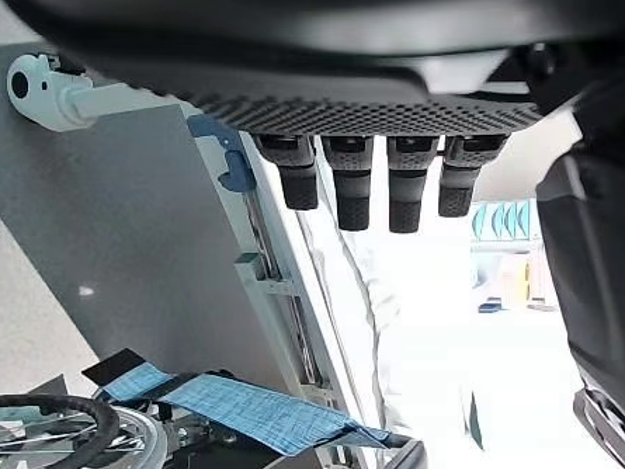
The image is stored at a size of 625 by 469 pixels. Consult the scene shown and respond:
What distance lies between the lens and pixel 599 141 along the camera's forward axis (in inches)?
2.22

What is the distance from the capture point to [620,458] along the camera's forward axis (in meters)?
0.079

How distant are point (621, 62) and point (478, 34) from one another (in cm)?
1.9

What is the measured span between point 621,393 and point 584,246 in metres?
0.029

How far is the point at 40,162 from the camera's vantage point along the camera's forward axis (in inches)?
31.71

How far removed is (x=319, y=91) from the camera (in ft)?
0.221

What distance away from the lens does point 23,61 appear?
0.778 m

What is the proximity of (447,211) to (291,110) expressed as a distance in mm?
118

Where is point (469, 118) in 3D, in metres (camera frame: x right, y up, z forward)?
(0.028, 0.021, 0.076)

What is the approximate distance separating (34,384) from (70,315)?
0.123 m

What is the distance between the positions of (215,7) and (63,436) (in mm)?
672

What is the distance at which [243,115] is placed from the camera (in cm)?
8.1

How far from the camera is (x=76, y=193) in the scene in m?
0.849

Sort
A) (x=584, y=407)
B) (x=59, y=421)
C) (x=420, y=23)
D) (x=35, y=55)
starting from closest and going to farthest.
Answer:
(x=420, y=23) → (x=584, y=407) → (x=59, y=421) → (x=35, y=55)

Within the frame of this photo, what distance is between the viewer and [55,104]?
724 millimetres

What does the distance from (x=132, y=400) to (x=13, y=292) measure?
0.287m

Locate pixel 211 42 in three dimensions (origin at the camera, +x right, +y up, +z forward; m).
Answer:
(-0.012, 0.024, 0.059)

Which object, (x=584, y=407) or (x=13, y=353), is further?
(x=13, y=353)

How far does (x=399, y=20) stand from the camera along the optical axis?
0.170 feet

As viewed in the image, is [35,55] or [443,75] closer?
[443,75]

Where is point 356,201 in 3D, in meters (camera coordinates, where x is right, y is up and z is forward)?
(0.018, 0.013, 0.169)

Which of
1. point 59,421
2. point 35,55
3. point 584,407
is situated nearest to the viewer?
point 584,407
